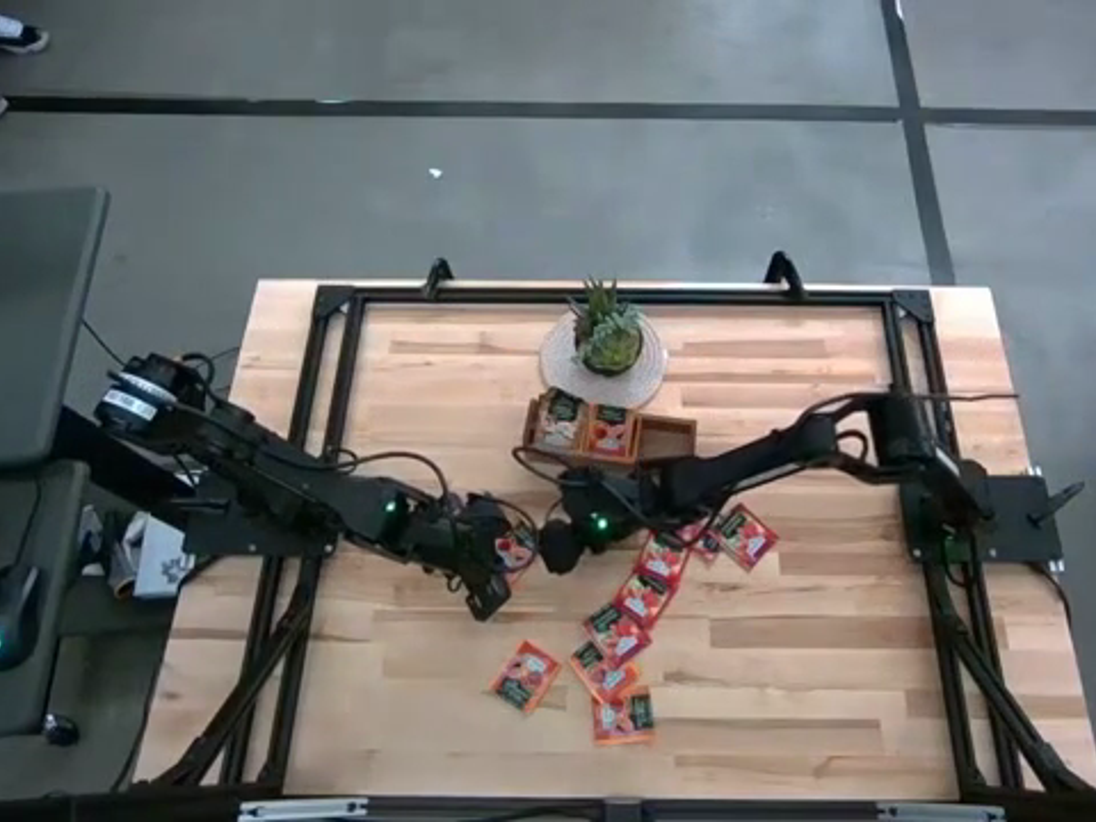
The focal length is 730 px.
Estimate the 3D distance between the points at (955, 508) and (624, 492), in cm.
41.3
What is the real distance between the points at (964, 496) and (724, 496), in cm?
30.1
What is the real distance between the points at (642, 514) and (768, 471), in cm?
16.2
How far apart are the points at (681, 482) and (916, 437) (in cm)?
25.7
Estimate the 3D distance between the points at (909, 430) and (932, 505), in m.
0.25
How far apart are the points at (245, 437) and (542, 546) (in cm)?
36.2
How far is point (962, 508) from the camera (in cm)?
88.9
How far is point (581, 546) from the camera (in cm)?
93.9
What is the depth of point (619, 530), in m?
0.91
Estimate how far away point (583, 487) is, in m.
0.84
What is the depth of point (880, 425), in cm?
73.1
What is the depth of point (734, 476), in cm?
79.0
